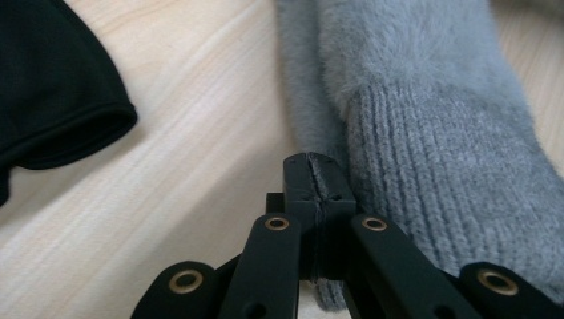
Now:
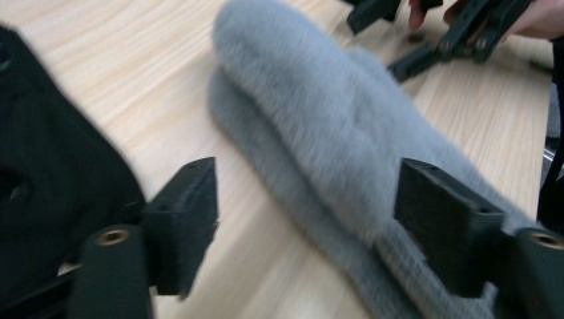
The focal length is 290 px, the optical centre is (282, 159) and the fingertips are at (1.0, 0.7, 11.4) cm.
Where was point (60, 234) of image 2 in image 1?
[9, 121]
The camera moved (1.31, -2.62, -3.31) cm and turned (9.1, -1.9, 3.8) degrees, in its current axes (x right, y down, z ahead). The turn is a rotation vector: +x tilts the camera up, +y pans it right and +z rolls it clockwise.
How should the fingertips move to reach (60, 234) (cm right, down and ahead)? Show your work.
Same point in image 1: (9, 121)
Lens distortion: small
With the camera's turn undone = (9, 121) rotated by (-9.1, 1.9, -3.8) degrees = (27, 185)
Shift in y = 185 - 234 = -49 px
Pixels from centre = 185 - 159 = 26 px
Depth = (focal length * move down - pixels from centre * move ahead) / shift = (290 * (-2.62) - 26 * (-3.31)) / (-49) = (-759.8 - (-86.06)) / (-49) = -673.74 / (-49) = 13.7 cm
Right of the camera = (x - centre x) * depth / focal length = (60 - 282) * 13.7 / 290 = -10.5 cm
Down from the camera = (y - centre y) * depth / focal length = (234 - 159) * 13.7 / 290 = 3.5 cm
Offset = (right, down, depth) - fingertips = (-10.5, 3.5, 13.7) - (1.0, 0.7, 11.4) = (-11.5, 2.8, 2.3) cm
Between the fingers? no
